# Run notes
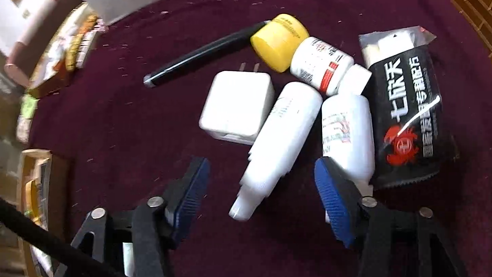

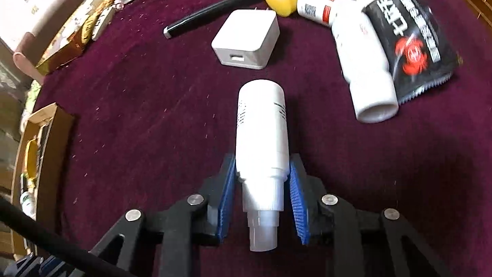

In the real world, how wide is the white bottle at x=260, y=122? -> 28 mm
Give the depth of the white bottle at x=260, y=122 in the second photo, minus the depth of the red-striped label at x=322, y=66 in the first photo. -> -30 mm
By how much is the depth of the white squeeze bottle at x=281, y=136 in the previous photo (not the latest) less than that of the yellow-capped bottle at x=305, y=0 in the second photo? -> 34 mm
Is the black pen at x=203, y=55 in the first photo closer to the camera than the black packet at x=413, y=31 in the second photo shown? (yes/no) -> no
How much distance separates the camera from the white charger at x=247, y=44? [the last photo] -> 155 mm
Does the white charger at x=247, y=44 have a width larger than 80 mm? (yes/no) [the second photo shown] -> no
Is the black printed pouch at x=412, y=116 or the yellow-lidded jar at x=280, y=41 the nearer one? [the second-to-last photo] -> the black printed pouch
